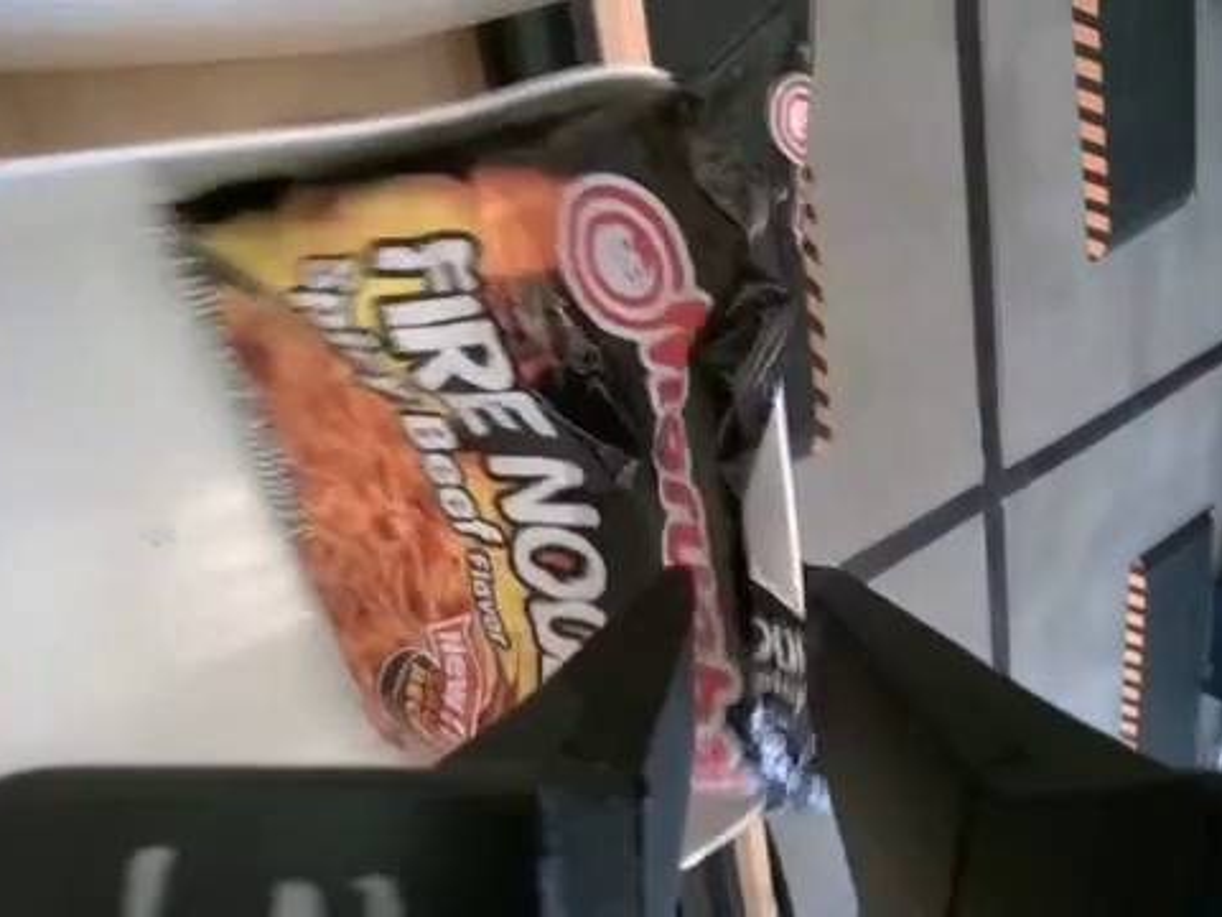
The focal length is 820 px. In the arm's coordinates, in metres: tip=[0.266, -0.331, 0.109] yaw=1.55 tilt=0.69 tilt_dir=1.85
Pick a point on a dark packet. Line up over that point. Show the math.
Dark packet: pixel (497, 472)
Where the gripper would land: (720, 591)
Error right in the picture ≈ -0.015 m
Error up in the picture ≈ 0.014 m
Picture right, in the arm's axes = (cos(yaw), sin(yaw)) = (cos(1.55), sin(1.55)) = (0.021, 1.000)
Picture up, in the arm's axes = (-sin(yaw), cos(yaw)) = (-1.000, 0.021)
Move = error right · picture right + error up · picture up = -0.015 · (0.021, 1.000) + 0.014 · (-1.000, 0.021) = (-0.014, -0.015) m
New position = tip + move = (0.266, -0.331) + (-0.014, -0.015) = (0.252, -0.346) m
Distance to move = √((-0.014)² + (-0.015)²) = 0.021 m
Lined up before the move (within 0.02 m)? 0.021 ≥ 0.02, so no
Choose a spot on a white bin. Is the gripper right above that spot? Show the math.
White bin: pixel (57, 510)
Where the gripper would land: (720, 591)
Error right in the picture ≈ -0.072 m
Error up in the picture ≈ 0.003 m
Picture right, in the arm's axes = (cos(yaw), sin(yaw)) = (cos(1.55), sin(1.55)) = (0.021, 1.000)
Picture up, in the arm's axes = (-sin(yaw), cos(yaw)) = (-1.000, 0.021)
Move = error right · picture right + error up · picture up = -0.072 · (0.021, 1.000) + 0.003 · (-1.000, 0.021) = (-0.005, -0.072) m
New position = tip + move = (0.266, -0.331) + (-0.005, -0.072) = (0.261, -0.403) m
Distance to move = √((-0.005)² + (-0.072)²) = 0.072 m
Lined up (within 0.02 m)? 0.072 ≥ 0.02, so no
